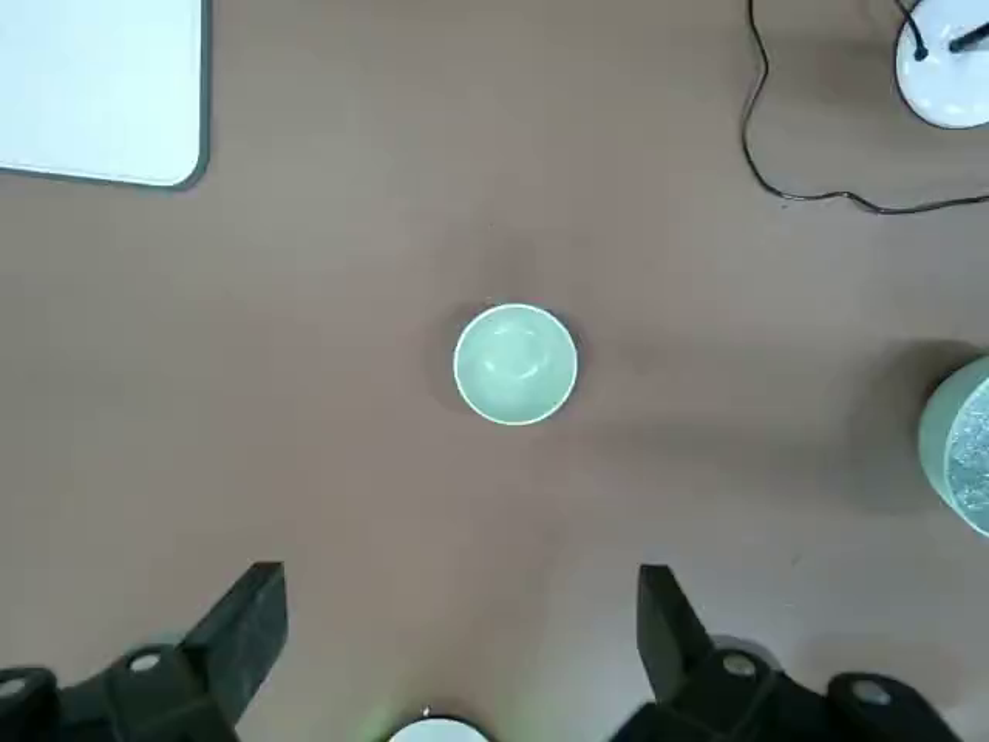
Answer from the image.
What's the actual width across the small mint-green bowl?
12.5cm
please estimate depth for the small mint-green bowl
62.7cm
